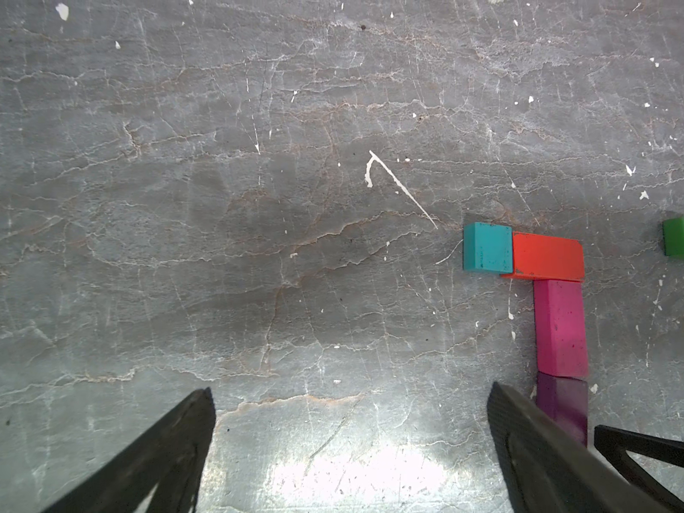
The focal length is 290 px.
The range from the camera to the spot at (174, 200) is 17.2 centimeters.
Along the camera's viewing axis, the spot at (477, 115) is 22.1 centimeters out.
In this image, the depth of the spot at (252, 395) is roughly 16.8 centimeters.
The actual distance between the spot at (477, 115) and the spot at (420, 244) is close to 11.3 centimeters.
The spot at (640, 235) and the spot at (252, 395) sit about 33.0 centimeters from each other.
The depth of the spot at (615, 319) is 22.3 centimeters.
